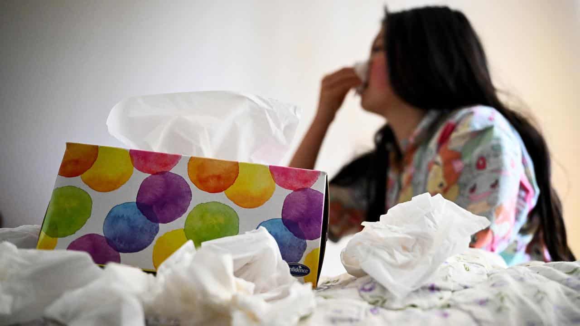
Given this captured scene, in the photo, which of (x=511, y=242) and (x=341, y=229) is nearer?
(x=511, y=242)

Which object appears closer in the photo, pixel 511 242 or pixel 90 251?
pixel 90 251

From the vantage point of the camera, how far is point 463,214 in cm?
31

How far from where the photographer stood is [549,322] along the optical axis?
0.70ft

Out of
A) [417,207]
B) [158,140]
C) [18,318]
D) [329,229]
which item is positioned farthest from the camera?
[329,229]

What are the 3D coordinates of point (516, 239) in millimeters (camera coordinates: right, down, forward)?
(456, 155, 756)

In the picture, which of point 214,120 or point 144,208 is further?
point 214,120

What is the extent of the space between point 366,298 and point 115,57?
1.98 ft

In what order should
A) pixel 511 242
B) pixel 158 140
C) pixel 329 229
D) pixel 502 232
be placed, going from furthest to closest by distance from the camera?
pixel 329 229, pixel 511 242, pixel 502 232, pixel 158 140

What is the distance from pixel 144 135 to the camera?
0.43 m

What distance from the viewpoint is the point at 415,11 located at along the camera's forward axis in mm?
967

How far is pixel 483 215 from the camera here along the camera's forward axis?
24.9 inches

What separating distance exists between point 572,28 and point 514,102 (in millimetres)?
441

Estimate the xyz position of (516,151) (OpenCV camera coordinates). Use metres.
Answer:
(0.41, -0.02, 0.68)

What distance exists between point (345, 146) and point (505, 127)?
57cm

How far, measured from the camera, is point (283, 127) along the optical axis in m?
0.47

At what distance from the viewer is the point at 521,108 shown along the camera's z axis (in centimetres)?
110

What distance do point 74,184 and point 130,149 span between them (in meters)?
0.06

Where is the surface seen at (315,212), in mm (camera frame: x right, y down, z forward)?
(24, 46, 352)

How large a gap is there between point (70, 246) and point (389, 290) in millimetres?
270

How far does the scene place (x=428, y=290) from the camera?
257 mm

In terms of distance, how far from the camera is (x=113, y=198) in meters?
0.34
